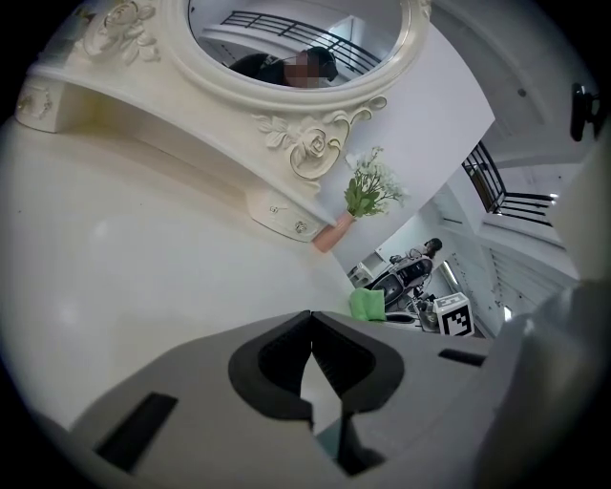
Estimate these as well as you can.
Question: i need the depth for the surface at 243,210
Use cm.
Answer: 25.9 centimeters

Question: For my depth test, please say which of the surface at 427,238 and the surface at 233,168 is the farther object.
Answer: the surface at 427,238

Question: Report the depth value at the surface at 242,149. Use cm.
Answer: 24.9 centimeters

